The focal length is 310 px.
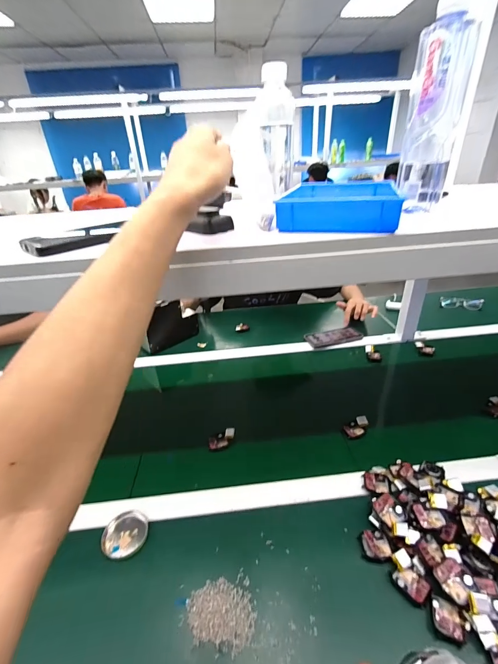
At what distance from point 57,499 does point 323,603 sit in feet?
1.30

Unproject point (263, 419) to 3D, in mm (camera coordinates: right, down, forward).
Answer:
(57, 352, 1222)

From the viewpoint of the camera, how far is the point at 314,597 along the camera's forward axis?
1.300 ft

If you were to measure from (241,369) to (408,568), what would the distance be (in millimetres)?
828

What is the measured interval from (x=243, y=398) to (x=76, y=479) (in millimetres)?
1045

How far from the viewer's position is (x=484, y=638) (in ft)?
1.14

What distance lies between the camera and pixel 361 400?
1124 millimetres

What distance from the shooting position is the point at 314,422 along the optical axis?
119.6 centimetres

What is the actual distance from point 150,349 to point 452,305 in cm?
105.4

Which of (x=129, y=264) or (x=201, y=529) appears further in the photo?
(x=201, y=529)

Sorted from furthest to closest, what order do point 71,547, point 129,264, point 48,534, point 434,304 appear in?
point 434,304
point 71,547
point 129,264
point 48,534

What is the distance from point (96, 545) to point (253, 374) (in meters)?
0.79

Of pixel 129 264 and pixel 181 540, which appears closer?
pixel 129 264

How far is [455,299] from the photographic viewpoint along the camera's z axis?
109.1 cm

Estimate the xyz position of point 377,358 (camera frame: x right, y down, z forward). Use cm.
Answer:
(35.4, 7.3, 84.0)

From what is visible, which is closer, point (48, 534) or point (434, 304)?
point (48, 534)

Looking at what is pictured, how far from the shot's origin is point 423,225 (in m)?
0.63

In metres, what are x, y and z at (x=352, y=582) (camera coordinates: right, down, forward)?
(0.138, 0.335, 0.407)

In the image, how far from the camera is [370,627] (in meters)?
0.38

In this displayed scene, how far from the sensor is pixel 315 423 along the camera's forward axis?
3.912 feet

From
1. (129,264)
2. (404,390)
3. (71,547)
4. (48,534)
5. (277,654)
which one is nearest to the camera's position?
(48,534)

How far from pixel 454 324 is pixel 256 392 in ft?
2.56

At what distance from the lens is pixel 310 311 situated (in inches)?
44.91
